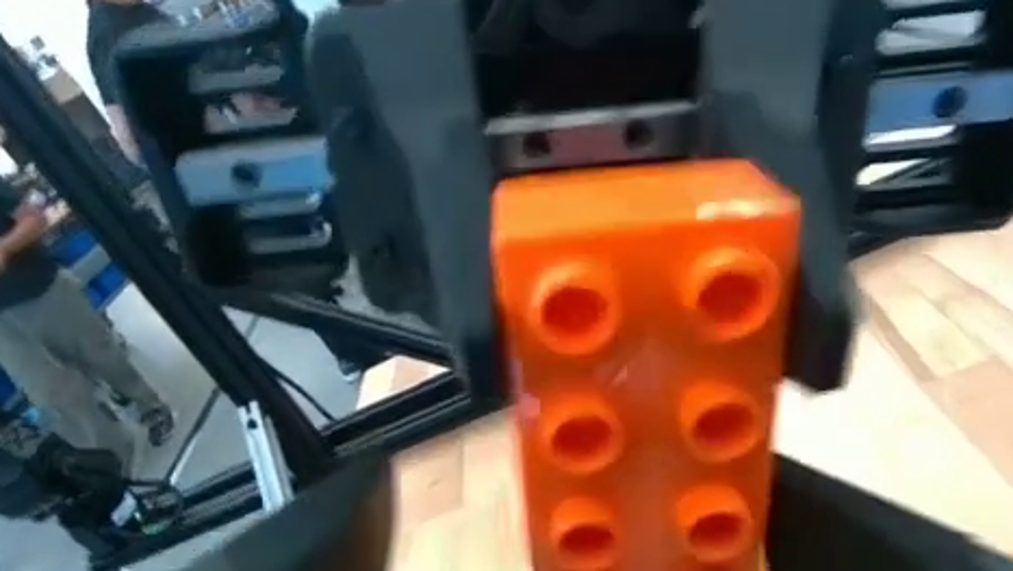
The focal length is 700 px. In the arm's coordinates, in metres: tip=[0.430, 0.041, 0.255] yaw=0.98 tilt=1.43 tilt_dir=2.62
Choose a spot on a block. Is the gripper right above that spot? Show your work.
Block: pixel (649, 411)
Going straight down, the gripper lands: below the image
Offset right in the image: about 0.015 m
Offset up in the image: about -0.017 m (measured in the arm's xy plane; from this camera angle, the point appears above the landing spot)
Image right, in the arm's axes = (cos(yaw), sin(yaw)) = (cos(0.98), sin(0.98)) = (0.557, 0.830)
Image up, in the arm's axes = (-sin(yaw), cos(yaw)) = (-0.830, 0.557)
Move = offset right * image right + offset up * image up = 0.015 * (0.557, 0.830) + (-0.017) * (-0.830, 0.557) = (0.022, 0.003) m
Goal = tip + move = (0.430, 0.041) + (0.022, 0.003) = (0.452, 0.044) m
Distance to move = sqrt(0.022^2 + 0.003^2) = 0.022 m
Lined up (within 0.02 m)? 0.022 >= 0.02, so no
